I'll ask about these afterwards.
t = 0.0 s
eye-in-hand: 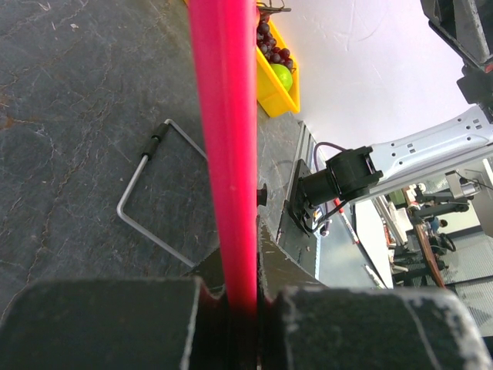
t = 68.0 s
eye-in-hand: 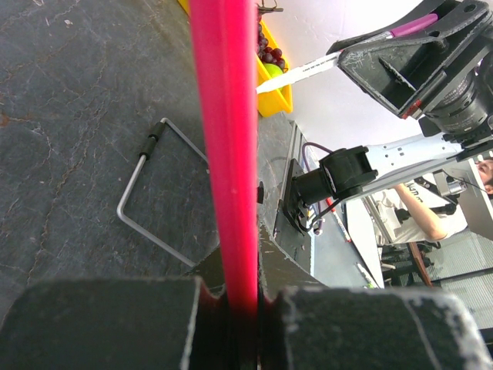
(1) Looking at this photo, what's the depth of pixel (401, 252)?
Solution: About 398.6 centimetres.
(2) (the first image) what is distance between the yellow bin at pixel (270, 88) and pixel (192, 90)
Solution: About 21.0 centimetres.
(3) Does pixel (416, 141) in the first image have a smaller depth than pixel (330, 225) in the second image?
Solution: Yes.
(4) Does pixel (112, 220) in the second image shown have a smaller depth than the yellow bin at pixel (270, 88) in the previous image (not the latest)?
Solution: Yes.
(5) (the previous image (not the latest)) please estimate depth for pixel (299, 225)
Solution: About 54.0 centimetres.
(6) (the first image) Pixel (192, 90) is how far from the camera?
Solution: About 41.7 centimetres.
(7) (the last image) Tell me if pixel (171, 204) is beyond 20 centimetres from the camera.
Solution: Yes.
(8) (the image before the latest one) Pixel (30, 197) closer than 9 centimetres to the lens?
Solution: No.
